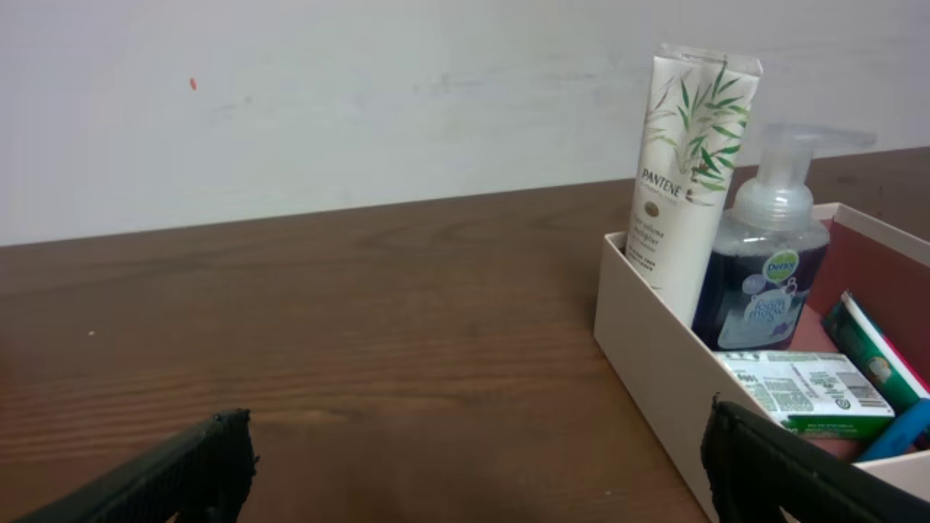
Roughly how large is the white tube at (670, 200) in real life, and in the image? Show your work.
Physical size ≈ 12.8 cm
Edges: (648, 281), (711, 51)
Size in the image = √((711 - 648)² + (281 - 51)²) = 238 px
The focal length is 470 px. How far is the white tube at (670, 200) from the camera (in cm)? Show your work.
Depth = focal length × physical size / size in the image = 470 × 12.8 / 238 = 25.3 cm
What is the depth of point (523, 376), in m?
0.34
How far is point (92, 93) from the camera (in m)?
0.50
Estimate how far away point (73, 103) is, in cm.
50.6
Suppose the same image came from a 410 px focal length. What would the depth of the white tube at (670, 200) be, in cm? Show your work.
Depth = focal length × physical size / size in the image = 410 × 12.8 / 238 = 22.1 cm
